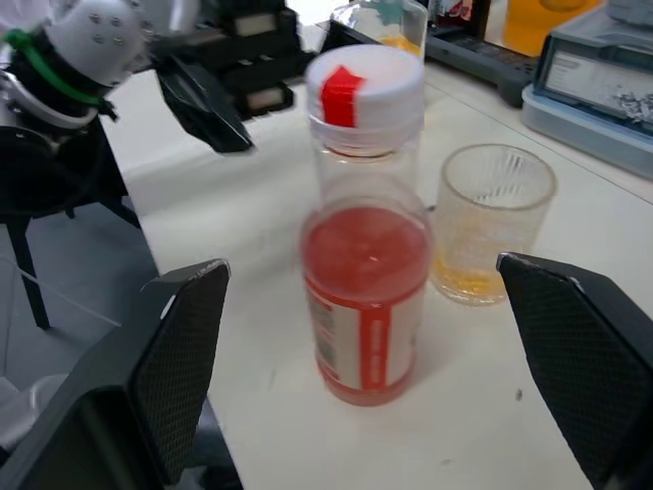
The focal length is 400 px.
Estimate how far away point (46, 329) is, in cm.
123.5
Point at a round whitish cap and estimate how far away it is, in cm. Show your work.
Position in the image: (365, 89)
Edge pixels: (308, 96), (423, 96)
Span in pixels = 423 - 308 = 115 px
Actual span ≈ 3.5 cm
Distance = focal length * actual span / span in pixels = 400 * 3.5 / 115 = 12.2 cm
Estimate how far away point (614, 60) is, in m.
0.362
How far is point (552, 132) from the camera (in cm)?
41.6
